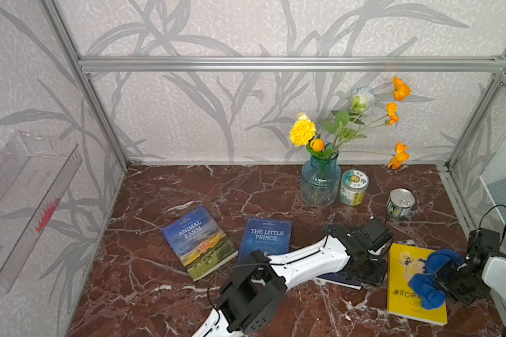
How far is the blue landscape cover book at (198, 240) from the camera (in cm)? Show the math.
Actual size ~ 15.1 cm
Opposite edges: (175, 254), (220, 227)
Size in pixels = sqrt((220 - 175)**2 + (254 - 227)**2) = 52 px
Focal length ~ 340 px
Depth = focal length * actual size / size in pixels = 340 * 15.1 / 52 = 98.7 cm
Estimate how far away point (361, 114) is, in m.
1.053
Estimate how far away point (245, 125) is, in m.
1.156
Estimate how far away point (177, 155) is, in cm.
125.4
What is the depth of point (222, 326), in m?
0.612
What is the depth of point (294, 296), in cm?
92.2
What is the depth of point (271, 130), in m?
1.171
